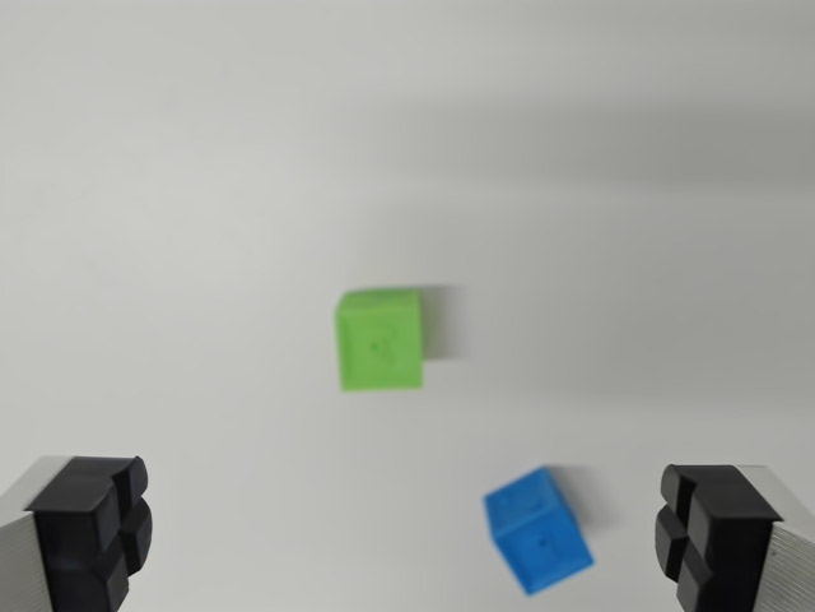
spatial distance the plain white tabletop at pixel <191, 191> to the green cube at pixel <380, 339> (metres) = 0.165
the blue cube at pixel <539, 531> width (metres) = 0.056
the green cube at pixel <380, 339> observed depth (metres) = 0.413
